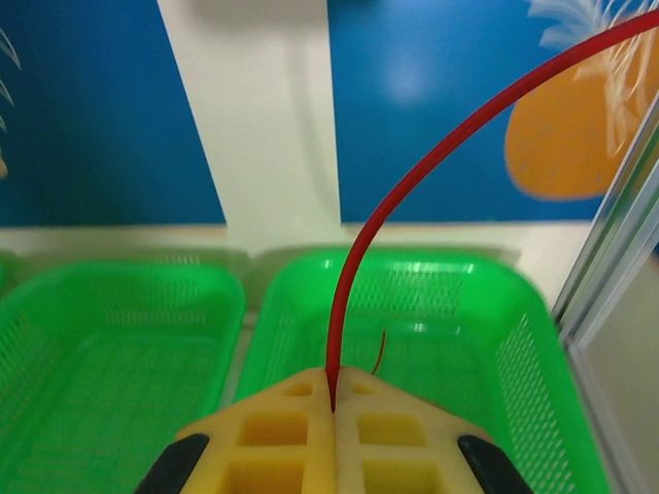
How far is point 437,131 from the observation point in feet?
1.13

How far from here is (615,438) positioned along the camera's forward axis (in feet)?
1.33

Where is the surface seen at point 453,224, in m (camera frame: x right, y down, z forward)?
(0.130, -0.023, 0.416)

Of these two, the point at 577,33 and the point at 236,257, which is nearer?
the point at 577,33

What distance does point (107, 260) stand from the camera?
0.45 meters

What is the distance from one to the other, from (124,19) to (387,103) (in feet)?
0.69

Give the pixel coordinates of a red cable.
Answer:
(419,170)

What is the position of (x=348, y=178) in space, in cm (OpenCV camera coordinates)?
(2.0, -6.5, 38.5)

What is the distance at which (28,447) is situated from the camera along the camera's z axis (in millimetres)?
401

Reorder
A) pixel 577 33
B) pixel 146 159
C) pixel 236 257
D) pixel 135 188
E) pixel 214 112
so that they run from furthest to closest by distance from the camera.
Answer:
pixel 236 257 → pixel 135 188 → pixel 146 159 → pixel 214 112 → pixel 577 33

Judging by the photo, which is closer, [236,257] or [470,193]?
[470,193]

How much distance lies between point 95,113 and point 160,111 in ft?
0.20

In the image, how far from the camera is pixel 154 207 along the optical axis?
1.400 ft

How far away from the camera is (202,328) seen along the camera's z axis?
1.546ft

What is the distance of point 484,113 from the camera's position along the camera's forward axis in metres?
0.08

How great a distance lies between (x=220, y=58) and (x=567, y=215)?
1.156ft

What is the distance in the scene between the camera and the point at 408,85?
0.32 m

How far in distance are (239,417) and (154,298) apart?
16.93 inches
